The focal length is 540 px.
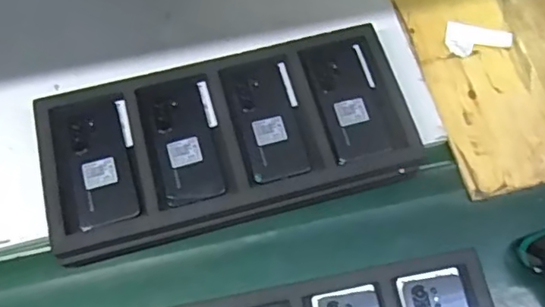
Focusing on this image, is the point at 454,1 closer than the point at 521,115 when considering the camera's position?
No

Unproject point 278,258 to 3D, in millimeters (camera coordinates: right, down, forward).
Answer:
(7, 138, 715)

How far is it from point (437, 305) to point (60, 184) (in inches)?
19.86

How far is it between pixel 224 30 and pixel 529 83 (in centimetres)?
48.2

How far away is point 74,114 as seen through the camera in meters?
0.735

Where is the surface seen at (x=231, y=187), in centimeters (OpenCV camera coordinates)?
(-5.2, 4.3, 70.0)

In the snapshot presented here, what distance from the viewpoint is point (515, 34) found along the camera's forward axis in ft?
2.896

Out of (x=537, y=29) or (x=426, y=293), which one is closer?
(x=426, y=293)

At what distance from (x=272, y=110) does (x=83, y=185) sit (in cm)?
26.8

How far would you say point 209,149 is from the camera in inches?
28.64

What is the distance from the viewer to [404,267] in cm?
71.3

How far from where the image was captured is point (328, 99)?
757mm

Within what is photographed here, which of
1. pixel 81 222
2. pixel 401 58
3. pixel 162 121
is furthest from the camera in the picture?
pixel 401 58

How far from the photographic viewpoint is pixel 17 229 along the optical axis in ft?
2.403

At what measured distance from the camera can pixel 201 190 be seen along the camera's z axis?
700mm

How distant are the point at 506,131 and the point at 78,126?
2.007 ft

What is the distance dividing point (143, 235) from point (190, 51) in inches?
12.06

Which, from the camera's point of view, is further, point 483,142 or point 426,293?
point 483,142

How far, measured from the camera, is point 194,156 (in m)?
0.722

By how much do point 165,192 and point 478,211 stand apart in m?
0.433

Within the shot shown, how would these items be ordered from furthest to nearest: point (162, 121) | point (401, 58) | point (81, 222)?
point (401, 58) > point (162, 121) > point (81, 222)

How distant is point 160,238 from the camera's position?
684mm

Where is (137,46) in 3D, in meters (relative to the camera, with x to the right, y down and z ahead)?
(-0.211, -0.166, 0.848)
